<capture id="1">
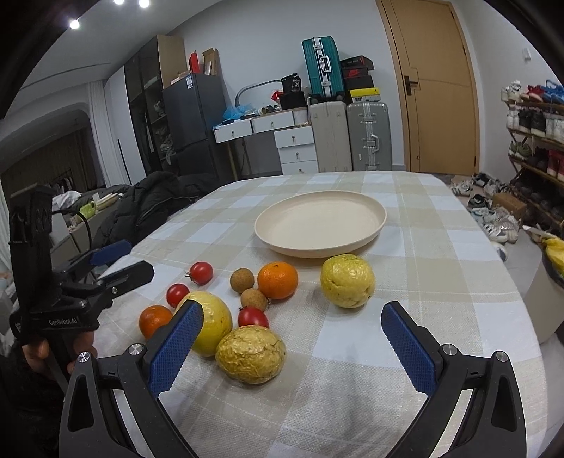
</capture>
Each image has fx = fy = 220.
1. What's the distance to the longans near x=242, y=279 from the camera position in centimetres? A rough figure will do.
22
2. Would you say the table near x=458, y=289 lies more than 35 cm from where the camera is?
no
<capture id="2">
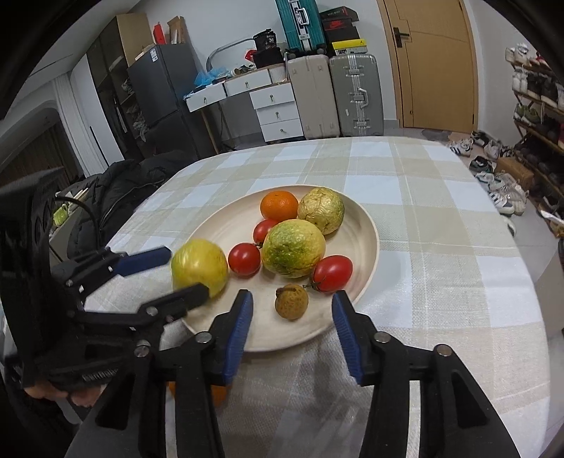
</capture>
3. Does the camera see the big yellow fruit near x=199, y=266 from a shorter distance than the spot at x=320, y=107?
yes
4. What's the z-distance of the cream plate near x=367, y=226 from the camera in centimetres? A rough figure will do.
19
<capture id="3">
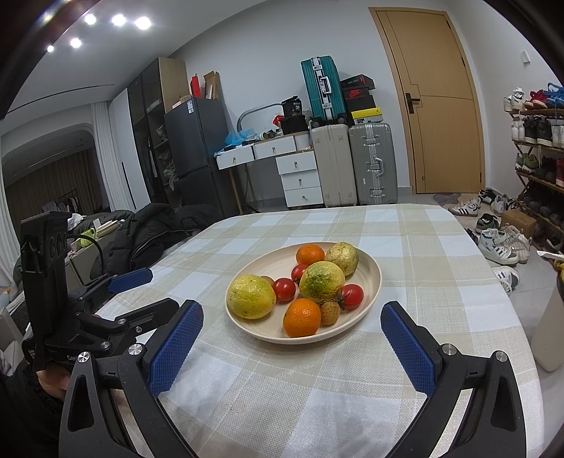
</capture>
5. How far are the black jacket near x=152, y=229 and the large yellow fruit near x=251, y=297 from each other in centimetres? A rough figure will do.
78
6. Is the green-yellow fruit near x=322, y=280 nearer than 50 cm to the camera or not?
yes
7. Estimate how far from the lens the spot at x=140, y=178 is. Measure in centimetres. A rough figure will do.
279
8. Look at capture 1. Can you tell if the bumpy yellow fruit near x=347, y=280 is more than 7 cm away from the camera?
yes
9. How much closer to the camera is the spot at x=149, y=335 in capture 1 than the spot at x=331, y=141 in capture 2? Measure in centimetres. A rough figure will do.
27
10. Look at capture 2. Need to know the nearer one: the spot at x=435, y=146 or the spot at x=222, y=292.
spot at x=222, y=292
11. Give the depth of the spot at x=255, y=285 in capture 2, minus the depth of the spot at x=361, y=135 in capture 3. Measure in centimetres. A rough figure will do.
-161
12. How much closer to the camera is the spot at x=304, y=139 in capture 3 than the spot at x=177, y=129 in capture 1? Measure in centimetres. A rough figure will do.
35
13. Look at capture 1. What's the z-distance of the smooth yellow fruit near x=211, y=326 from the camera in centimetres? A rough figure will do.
15
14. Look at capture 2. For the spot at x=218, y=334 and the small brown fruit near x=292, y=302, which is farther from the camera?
small brown fruit near x=292, y=302
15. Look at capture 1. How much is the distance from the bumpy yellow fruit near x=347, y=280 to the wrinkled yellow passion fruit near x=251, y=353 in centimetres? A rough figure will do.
9
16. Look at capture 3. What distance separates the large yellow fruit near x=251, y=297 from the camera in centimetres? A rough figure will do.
22
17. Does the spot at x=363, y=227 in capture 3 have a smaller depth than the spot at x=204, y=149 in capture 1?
yes
